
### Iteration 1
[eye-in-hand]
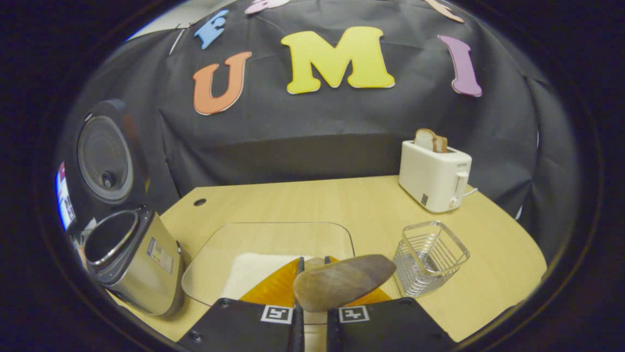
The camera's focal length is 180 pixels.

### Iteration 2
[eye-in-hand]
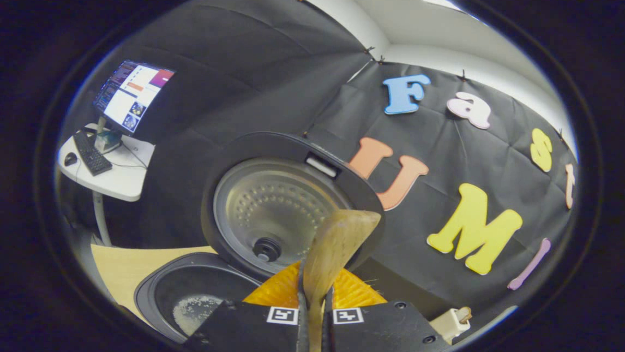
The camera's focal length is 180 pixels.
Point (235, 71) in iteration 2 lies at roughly 0.721 m from the camera.
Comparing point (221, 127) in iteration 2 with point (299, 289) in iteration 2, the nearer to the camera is point (299, 289) in iteration 2.
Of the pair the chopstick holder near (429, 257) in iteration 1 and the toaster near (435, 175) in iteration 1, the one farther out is the toaster.
